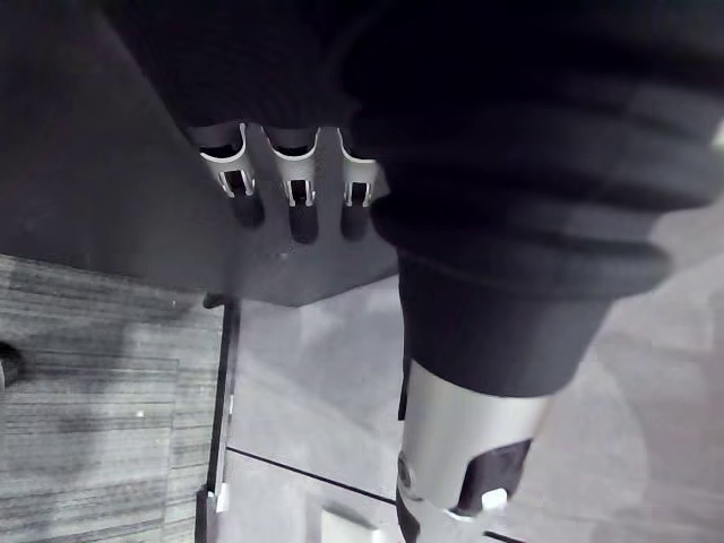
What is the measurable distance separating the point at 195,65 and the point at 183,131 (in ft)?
0.095

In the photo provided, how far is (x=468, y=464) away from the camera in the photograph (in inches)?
2.91

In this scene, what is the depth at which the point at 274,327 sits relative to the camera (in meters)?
0.689

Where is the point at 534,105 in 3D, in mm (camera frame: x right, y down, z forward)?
(21, -23, 44)

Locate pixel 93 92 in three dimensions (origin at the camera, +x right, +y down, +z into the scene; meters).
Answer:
(-0.124, -0.085, 0.151)

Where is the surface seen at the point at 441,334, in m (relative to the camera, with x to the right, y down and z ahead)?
(0.013, 0.010, 0.065)

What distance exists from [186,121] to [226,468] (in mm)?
789

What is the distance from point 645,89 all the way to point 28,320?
743 mm

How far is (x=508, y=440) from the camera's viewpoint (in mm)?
68

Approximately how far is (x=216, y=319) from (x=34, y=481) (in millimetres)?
357

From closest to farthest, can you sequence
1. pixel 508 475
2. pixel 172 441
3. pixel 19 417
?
pixel 508 475 < pixel 19 417 < pixel 172 441

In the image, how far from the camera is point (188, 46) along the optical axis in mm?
62

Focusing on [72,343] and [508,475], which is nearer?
[508,475]

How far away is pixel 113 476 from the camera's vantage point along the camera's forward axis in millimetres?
563

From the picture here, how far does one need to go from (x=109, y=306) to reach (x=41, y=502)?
12.04 inches

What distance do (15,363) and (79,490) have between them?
22.0cm

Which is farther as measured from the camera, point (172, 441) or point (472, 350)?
point (172, 441)

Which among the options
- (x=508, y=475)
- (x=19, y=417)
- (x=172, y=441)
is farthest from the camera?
(x=172, y=441)

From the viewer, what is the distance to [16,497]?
0.479 metres

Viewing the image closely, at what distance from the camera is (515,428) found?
6.7 centimetres

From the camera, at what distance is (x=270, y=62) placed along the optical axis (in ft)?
0.206

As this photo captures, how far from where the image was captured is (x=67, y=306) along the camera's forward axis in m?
0.556

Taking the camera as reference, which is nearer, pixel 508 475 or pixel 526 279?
pixel 526 279
